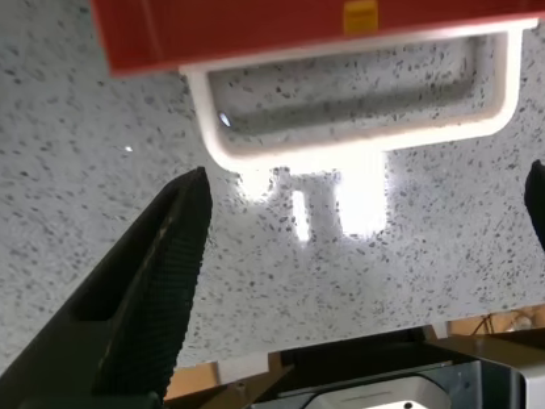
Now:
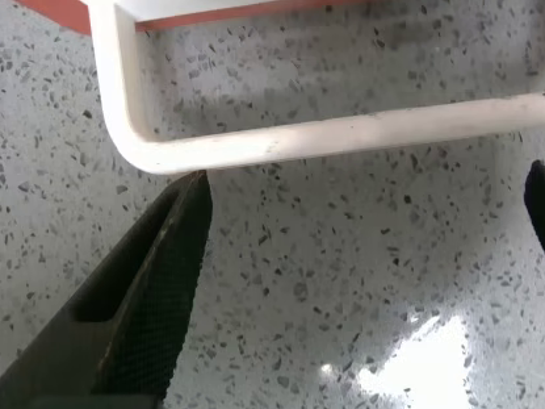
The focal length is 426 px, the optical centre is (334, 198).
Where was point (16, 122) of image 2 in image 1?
out of view
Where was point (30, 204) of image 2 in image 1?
out of view
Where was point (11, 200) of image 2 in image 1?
out of view
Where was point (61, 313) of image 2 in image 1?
on the gripper
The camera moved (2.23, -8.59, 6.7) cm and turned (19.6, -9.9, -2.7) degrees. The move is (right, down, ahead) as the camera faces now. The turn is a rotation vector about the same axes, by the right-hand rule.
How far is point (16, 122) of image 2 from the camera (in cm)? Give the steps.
Match in image 1: out of view, so can't triangulate
Depth ≈ 16.2 cm
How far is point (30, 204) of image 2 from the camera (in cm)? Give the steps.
Match in image 1: out of view, so can't triangulate
Depth ≈ 16.3 cm
